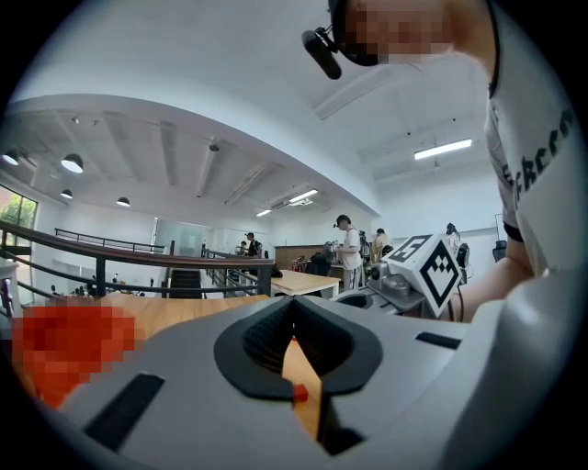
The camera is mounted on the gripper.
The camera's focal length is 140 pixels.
estimated depth of point 187,318 = 45 cm
which farther point 189,136 vs point 333,236 = Point 333,236
estimated depth of point 190,198 = 458 cm
measured distance point 333,236 to point 189,136 = 478 cm
point 216,193 distance from lens = 501 cm
point 216,148 range from camera = 208 cm
point 259,221 distance from viewpoint = 586 cm
